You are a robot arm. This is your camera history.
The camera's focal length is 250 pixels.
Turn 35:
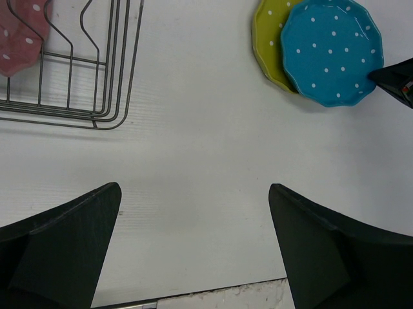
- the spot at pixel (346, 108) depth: 50.7cm.
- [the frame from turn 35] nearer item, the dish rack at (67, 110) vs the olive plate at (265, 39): The dish rack.
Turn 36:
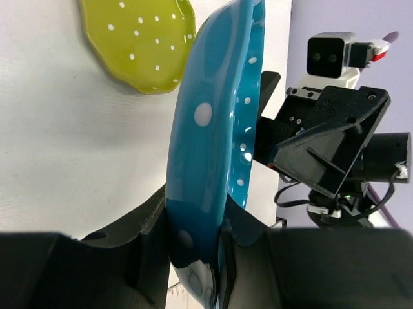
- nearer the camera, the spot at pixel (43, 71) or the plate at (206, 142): The plate at (206, 142).
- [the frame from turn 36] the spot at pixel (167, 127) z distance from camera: 42.0cm.
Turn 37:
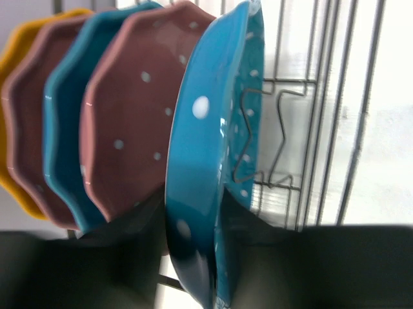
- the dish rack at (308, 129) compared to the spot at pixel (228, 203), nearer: The spot at pixel (228, 203).
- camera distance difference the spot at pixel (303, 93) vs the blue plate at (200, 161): 17.1cm.
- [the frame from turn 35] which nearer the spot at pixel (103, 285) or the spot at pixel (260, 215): The spot at pixel (103, 285).
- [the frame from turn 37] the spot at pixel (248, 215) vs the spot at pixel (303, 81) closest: The spot at pixel (248, 215).
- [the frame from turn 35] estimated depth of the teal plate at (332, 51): 43.9cm.
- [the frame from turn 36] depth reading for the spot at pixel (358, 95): 21.2cm.
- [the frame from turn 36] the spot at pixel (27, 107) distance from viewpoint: 26.7cm.
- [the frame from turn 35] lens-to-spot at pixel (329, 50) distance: 43.7cm.
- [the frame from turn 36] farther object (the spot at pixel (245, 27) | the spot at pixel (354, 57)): The spot at pixel (354, 57).
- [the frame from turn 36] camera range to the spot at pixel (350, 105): 21.0cm.
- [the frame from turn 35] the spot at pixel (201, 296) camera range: 41.9cm.
